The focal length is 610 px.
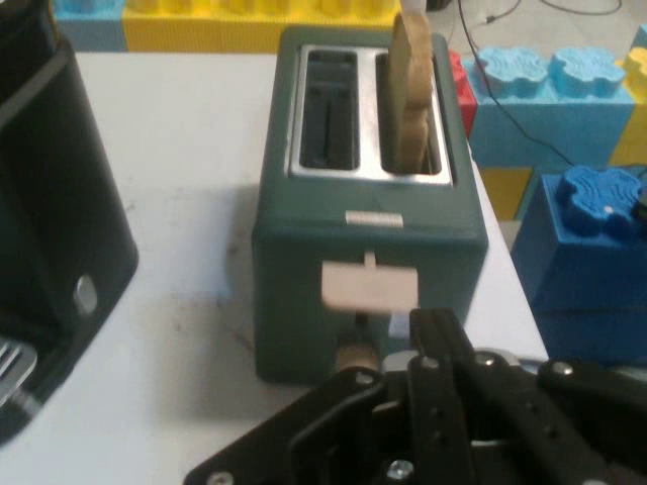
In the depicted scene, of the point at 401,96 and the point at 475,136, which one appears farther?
the point at 475,136

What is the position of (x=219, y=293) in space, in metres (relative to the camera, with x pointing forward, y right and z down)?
(0.486, -0.083, 0.041)

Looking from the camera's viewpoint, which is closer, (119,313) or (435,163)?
(435,163)

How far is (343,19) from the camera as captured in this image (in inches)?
42.70

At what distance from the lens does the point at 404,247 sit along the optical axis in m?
0.32

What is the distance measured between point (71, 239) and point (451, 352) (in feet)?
1.05

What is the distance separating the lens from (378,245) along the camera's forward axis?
319 mm

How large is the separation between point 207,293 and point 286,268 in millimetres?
170

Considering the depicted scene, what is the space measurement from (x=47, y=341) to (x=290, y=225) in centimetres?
21.2

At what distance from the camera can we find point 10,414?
0.39 m

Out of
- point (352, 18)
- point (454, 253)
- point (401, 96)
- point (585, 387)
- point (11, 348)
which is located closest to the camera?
point (585, 387)

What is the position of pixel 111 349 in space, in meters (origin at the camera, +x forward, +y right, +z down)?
(0.445, -0.154, 0.078)

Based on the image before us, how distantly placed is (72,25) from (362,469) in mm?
1119

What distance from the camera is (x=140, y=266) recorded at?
501 mm

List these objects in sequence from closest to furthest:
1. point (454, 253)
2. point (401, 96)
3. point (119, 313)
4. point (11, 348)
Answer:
point (454, 253) < point (401, 96) < point (11, 348) < point (119, 313)

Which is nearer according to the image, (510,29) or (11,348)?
(11,348)

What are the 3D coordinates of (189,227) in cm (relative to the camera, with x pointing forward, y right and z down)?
(53.5, -11.8, -1.2)

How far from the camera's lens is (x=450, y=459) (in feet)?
0.33

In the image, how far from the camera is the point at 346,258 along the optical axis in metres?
0.33

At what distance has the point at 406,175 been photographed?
371 millimetres

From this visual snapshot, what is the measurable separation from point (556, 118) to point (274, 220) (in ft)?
3.18

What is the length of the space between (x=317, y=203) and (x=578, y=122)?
97.6 cm

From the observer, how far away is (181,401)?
41.9 cm
